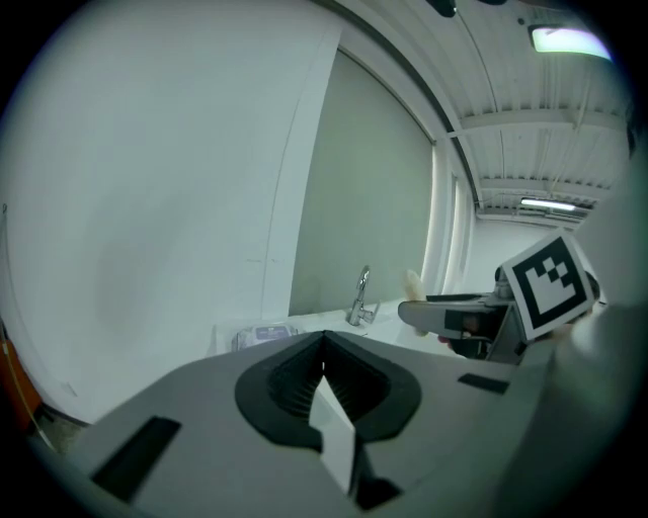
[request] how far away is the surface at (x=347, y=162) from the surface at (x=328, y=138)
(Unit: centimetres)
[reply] The distance from the surface at (x=328, y=138) to the surface at (x=347, y=162) is 16.5 cm.
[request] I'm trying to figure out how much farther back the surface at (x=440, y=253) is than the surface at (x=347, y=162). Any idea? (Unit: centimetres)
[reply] Depth-wise, the surface at (x=440, y=253) exceeds the surface at (x=347, y=162) by 62.9 cm.
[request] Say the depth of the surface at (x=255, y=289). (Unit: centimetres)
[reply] From where the picture was taken, the surface at (x=255, y=289) is about 43.2 cm away.
